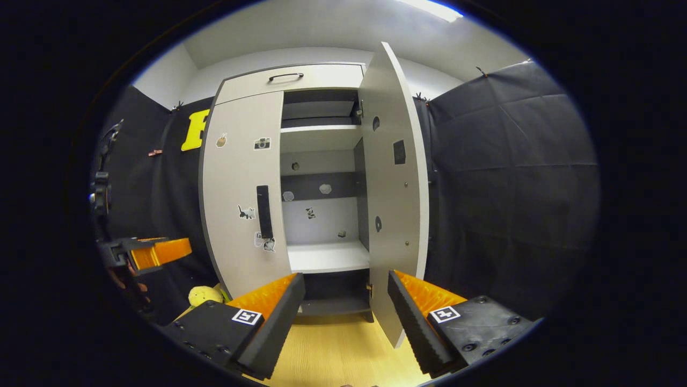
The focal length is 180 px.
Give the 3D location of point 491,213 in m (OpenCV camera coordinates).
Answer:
(0.754, 0.089, 0.641)

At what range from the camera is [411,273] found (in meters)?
0.224

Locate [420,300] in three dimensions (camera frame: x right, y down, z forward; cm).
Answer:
(5.1, 7.8, 8.8)

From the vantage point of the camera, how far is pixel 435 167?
103.9 centimetres

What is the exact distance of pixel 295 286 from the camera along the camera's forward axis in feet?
0.409

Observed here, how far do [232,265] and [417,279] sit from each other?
46.9 cm

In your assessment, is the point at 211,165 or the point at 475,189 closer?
the point at 211,165

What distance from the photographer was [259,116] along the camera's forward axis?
15.01 inches

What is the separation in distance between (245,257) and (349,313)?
386 millimetres

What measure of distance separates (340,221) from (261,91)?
62.1 cm

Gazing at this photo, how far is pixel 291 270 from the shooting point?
0.417m

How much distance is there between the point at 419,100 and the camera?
103.5cm

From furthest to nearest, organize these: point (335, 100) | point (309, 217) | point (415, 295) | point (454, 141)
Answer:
point (454, 141)
point (309, 217)
point (335, 100)
point (415, 295)

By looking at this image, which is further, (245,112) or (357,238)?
(357,238)

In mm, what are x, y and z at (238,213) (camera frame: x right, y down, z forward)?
(-270, 46, 377)

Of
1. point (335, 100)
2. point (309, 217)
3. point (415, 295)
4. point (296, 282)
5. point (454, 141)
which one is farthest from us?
point (454, 141)

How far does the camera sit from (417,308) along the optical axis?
7.8cm

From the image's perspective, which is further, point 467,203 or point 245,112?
point 467,203

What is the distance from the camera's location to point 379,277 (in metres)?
0.376

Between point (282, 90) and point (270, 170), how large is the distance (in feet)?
0.965

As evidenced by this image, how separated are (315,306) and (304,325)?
0.119 meters

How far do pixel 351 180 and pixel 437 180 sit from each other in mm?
663

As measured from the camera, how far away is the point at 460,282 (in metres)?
0.742
